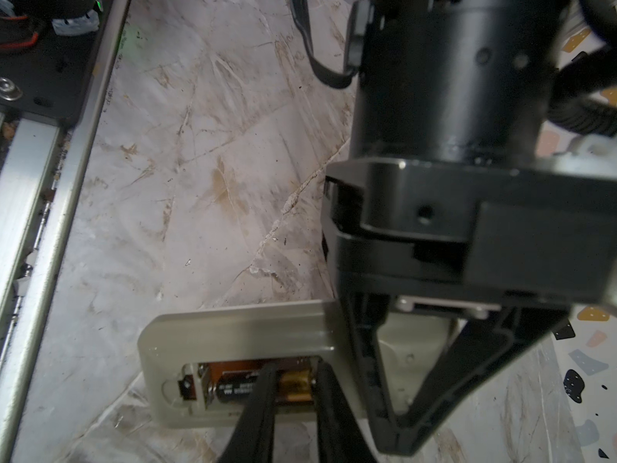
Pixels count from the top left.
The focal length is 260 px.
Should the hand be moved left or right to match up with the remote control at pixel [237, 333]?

Left

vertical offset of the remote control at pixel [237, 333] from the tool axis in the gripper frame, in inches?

Up 0.3 inches

